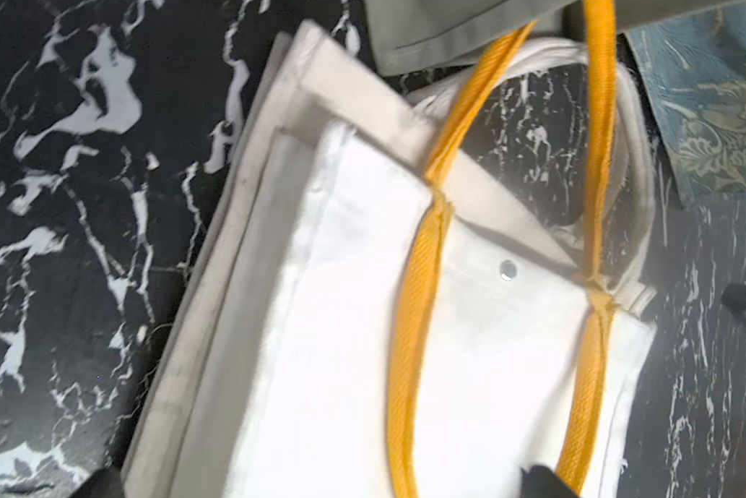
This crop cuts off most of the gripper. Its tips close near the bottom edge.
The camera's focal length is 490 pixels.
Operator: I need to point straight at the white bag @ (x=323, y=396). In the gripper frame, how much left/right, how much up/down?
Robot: 1 mm to the left / 75 mm down
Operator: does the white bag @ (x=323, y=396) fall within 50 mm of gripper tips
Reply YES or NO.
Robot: NO
